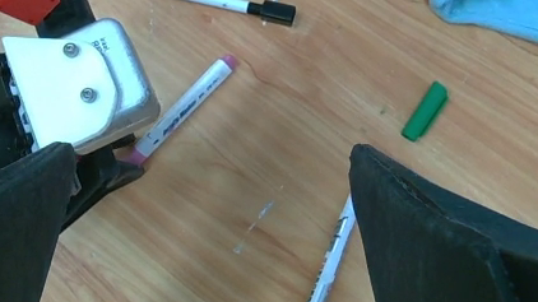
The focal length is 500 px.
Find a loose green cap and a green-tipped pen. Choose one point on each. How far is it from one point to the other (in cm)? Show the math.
Loose green cap: pixel (425, 111), depth: about 32.5 cm
Green-tipped pen: pixel (323, 280), depth: about 31.2 cm
Gap in the image plane: about 12.7 cm
Depth gap = 32.5 - 31.2 = 1.3 cm
Total distance = sqrt(gap in the image plane^2 + depth gap^2) = sqrt(12.7^2 + 1.3^2) = 12.8 cm
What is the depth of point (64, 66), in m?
0.183
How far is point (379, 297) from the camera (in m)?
0.124
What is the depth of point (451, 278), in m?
0.083
